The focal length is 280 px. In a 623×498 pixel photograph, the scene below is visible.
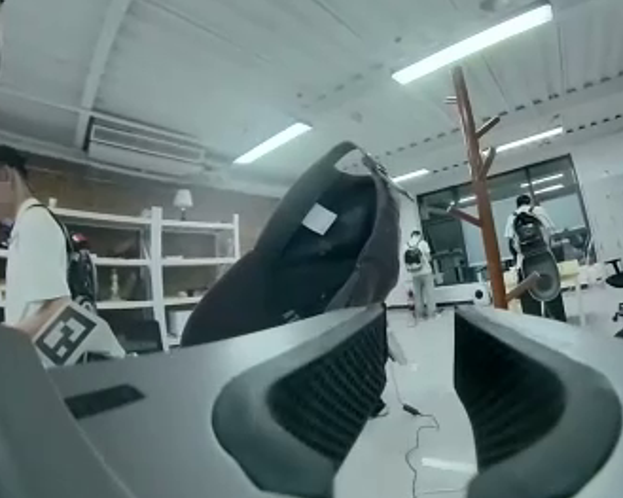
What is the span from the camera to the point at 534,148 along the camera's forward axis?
11.840 feet

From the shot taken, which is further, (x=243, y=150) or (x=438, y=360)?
(x=243, y=150)

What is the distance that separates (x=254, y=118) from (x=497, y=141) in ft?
11.735

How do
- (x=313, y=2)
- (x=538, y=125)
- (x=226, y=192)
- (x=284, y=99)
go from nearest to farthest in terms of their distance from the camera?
1. (x=313, y=2)
2. (x=284, y=99)
3. (x=538, y=125)
4. (x=226, y=192)

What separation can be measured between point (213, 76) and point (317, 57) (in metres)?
0.961

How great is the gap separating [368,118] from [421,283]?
3158 millimetres

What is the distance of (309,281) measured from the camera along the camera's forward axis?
1.039 feet

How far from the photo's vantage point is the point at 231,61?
6.901 feet

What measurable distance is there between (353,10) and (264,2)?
1.973 ft

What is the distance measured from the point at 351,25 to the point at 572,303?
4498mm

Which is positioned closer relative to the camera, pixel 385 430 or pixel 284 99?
pixel 385 430

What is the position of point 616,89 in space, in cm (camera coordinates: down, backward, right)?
(-170.7, -171.3, 350.4)

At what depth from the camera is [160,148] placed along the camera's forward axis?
325.8 cm

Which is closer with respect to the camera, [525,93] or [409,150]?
[525,93]

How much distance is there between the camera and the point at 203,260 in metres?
3.726

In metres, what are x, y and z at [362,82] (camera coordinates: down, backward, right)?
(-1.506, -2.307, 0.393)

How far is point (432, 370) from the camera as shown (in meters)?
2.923

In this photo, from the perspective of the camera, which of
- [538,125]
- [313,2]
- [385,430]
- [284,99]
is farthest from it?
[538,125]

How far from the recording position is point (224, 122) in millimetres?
3130

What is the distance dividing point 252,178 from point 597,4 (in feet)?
15.502

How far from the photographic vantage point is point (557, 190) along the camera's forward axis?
11.772 feet

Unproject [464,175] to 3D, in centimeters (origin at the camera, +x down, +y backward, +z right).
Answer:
(-122.6, -441.7, 265.9)

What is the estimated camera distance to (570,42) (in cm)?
134.1
